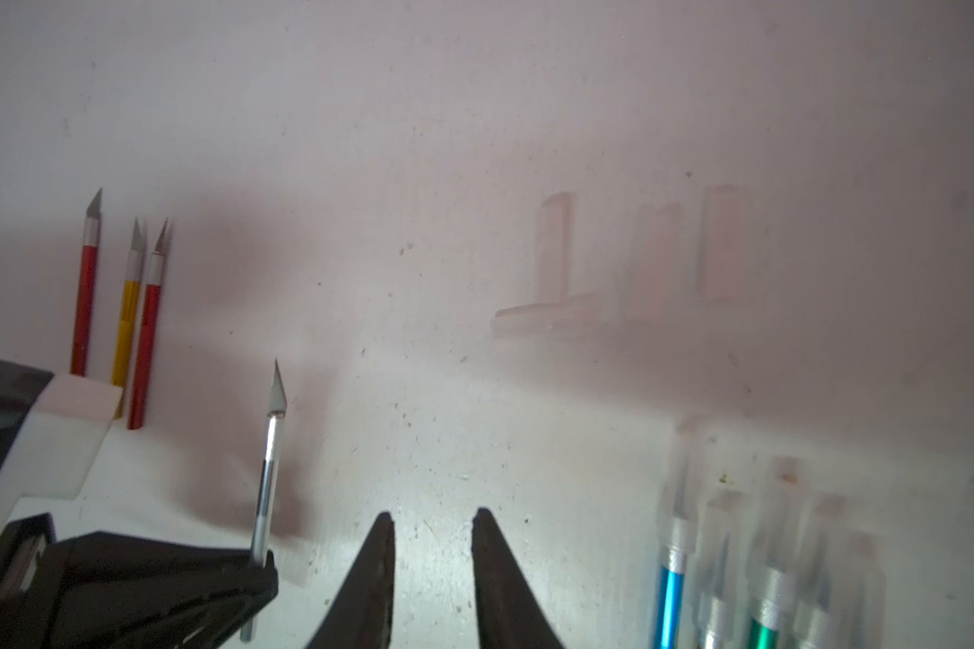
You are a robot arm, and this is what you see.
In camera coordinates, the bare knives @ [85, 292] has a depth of 27.4 centimeters.
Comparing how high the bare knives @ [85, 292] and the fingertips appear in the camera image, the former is higher.
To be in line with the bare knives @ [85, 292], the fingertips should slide 26.7 centimeters left.
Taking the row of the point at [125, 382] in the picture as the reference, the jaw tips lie below it.
